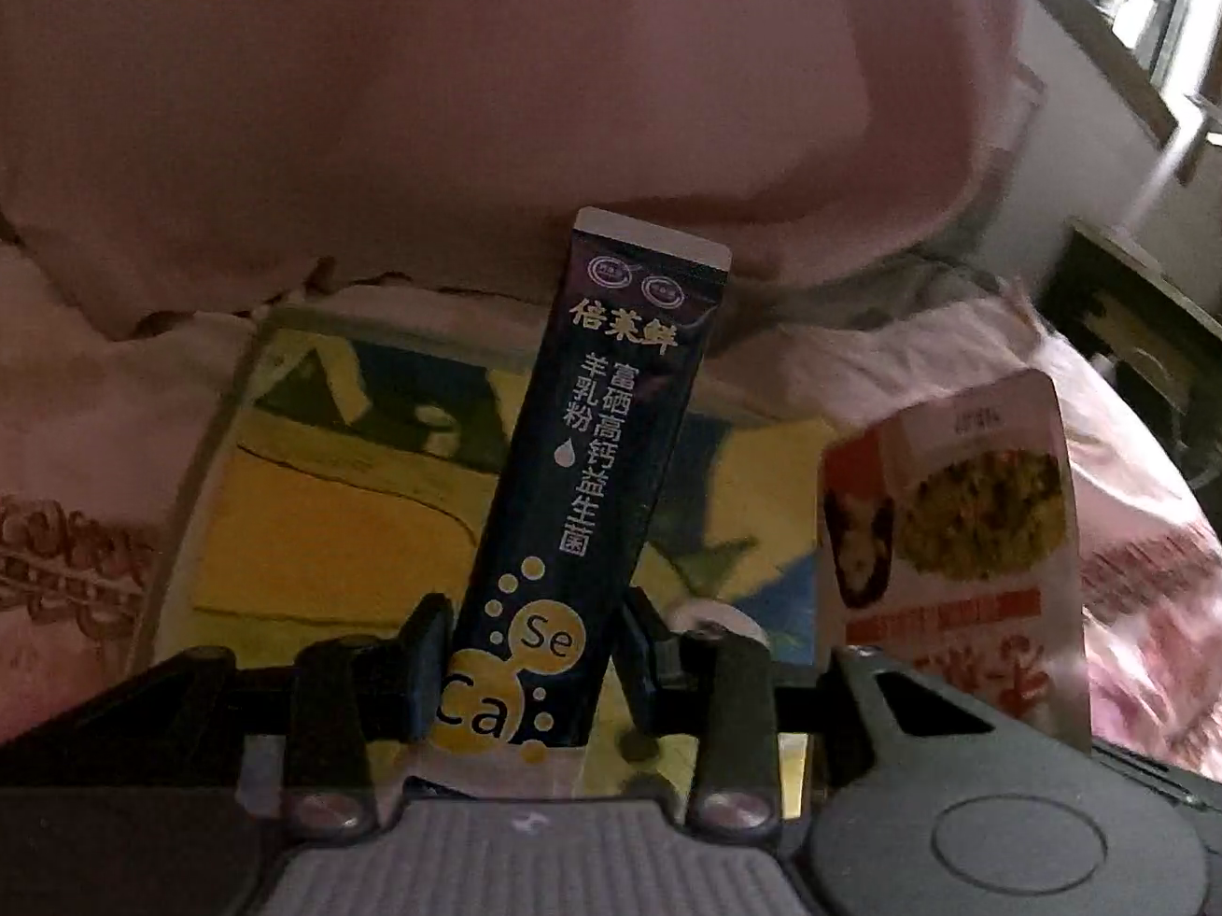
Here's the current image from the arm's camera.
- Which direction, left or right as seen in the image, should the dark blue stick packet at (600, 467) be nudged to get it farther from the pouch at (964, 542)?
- Left.
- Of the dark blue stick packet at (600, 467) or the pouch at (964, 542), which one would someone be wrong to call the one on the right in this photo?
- The dark blue stick packet.
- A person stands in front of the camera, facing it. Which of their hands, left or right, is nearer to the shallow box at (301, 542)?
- Right.
